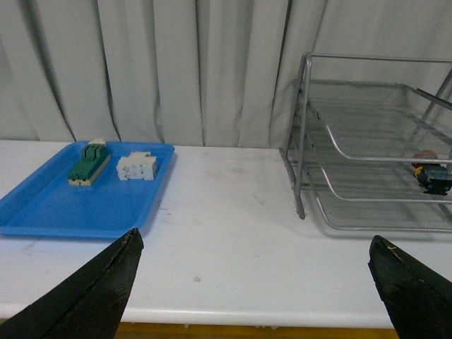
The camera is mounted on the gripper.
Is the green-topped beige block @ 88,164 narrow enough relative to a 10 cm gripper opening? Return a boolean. true
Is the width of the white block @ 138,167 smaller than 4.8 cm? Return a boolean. false
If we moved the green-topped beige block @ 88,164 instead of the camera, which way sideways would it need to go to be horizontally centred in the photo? right
